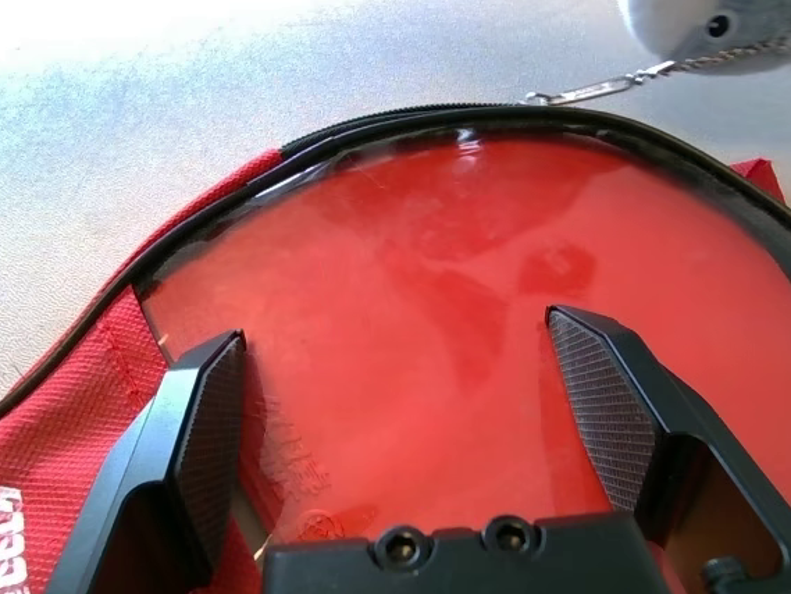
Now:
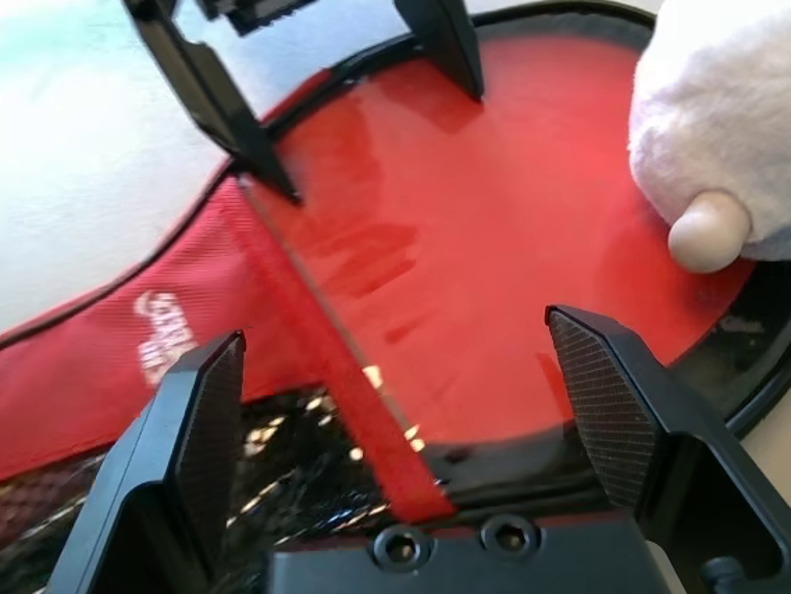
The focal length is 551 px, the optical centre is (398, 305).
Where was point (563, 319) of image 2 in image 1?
on the gripper
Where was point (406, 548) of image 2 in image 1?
on the gripper
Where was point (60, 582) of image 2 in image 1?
on the gripper
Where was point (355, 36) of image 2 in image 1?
[314, 101]
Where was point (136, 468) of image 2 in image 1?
on the gripper
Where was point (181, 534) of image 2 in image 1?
on the gripper
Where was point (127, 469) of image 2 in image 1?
on the gripper
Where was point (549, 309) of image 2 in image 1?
on the gripper
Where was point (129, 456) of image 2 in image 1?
on the gripper
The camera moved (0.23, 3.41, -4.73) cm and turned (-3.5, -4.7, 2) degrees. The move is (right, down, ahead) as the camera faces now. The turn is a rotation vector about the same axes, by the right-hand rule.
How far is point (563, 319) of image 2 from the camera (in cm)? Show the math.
Match in image 1: it moves with the camera, so can't triangulate
Depth: about 12.9 cm
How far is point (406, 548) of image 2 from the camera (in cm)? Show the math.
Match in image 1: it moves with the camera, so can't triangulate
Depth: about 6.5 cm
